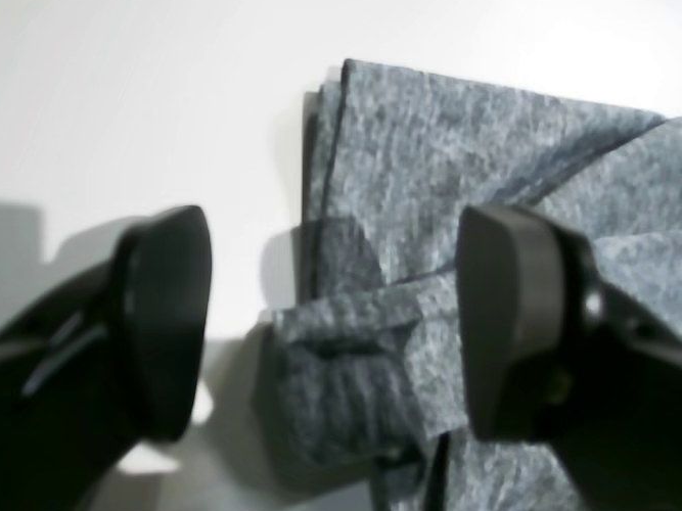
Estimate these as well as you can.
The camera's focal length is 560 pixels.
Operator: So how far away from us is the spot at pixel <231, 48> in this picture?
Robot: 168 millimeters.
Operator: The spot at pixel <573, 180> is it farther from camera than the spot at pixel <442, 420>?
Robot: Yep.
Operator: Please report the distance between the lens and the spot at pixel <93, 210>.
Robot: The depth is 146 millimeters.
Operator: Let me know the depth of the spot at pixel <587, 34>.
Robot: Somewhere near 211 millimeters.
